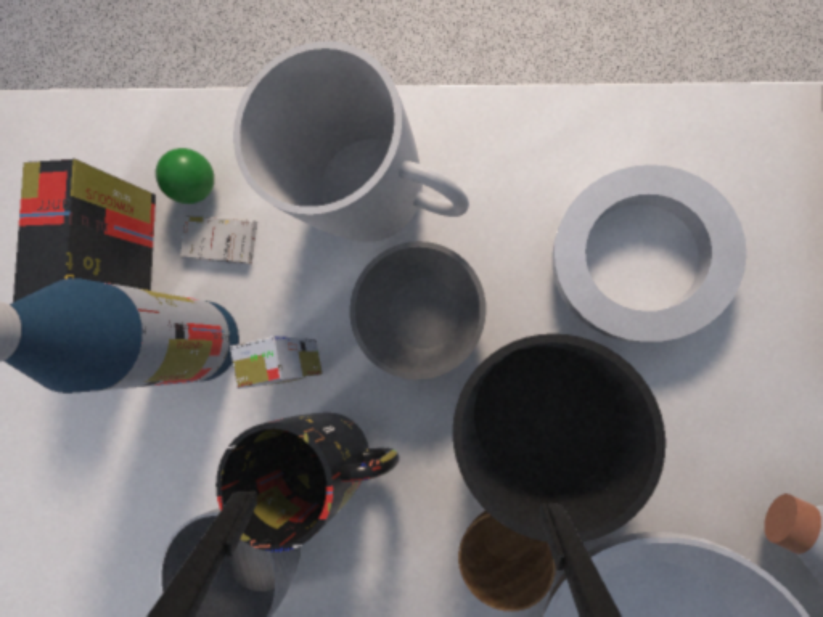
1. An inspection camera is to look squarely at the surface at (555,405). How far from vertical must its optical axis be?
0 degrees.
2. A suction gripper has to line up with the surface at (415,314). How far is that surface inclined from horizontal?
0 degrees.
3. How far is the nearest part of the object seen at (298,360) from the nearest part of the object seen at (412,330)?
0.040 meters.
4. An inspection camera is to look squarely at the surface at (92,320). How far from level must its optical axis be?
28 degrees.
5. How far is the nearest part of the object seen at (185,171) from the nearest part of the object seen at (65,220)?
0.020 meters.
